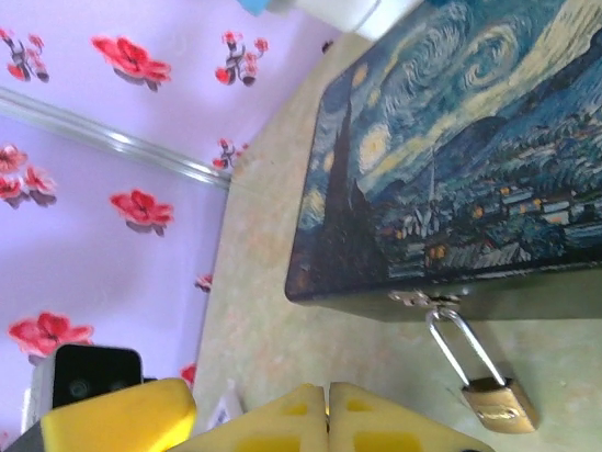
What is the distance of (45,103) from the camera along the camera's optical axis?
0.80 metres

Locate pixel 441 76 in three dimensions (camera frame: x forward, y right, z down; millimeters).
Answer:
(218, 72, -77)

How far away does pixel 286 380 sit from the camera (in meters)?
0.44

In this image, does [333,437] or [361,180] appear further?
[361,180]

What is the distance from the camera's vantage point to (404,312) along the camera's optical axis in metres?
0.26

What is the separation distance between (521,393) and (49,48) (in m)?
0.79

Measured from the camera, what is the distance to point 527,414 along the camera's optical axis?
199 millimetres

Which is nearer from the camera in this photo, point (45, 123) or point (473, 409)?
point (473, 409)

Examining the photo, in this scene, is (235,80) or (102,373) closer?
(102,373)

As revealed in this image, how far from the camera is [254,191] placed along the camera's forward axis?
2.340 feet

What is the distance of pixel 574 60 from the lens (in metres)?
0.15

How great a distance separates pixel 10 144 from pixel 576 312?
88.1 cm

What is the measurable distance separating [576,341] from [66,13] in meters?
0.73

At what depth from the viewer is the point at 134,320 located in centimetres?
76.4

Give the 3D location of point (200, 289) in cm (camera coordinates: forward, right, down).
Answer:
(84.7, -19.8, 12.5)

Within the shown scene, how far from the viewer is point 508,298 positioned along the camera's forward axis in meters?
0.18

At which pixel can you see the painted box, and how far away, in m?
(491, 140), 0.174 m

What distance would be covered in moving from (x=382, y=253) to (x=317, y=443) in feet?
0.52
